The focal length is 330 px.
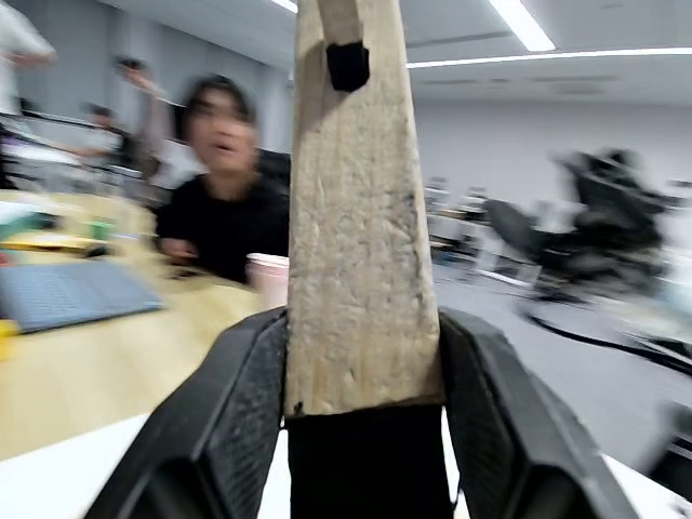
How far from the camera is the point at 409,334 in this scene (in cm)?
8.3

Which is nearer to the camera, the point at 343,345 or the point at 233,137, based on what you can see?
the point at 343,345

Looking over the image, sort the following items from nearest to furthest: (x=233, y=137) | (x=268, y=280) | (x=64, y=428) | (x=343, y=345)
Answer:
(x=343, y=345) < (x=64, y=428) < (x=268, y=280) < (x=233, y=137)

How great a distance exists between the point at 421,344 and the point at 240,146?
34.62 inches

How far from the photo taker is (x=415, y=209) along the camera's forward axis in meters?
0.09

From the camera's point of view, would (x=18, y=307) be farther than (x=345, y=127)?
Yes

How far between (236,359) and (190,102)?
3.115 ft

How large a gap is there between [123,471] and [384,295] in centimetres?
6.1

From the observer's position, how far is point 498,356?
0.06 m

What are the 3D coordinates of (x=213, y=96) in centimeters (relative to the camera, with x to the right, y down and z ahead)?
(-34.1, -44.9, 78.9)

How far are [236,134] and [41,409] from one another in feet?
2.20

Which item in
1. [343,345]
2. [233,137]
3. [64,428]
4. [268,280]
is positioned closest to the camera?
[343,345]

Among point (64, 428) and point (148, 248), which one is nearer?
point (64, 428)

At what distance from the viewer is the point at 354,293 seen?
3.39 inches

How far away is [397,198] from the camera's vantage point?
0.09 m

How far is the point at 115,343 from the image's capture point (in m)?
0.57

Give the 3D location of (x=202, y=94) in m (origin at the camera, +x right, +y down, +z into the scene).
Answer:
(-0.368, -0.456, 0.791)

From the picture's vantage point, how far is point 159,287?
0.79 m

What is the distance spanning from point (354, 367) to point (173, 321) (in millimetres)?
692

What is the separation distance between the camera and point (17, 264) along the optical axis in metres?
0.75

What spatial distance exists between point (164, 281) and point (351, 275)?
0.88 metres

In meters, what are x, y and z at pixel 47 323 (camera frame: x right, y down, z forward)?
(-0.538, 0.070, 0.569)

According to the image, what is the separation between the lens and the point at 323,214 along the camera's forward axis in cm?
9.3
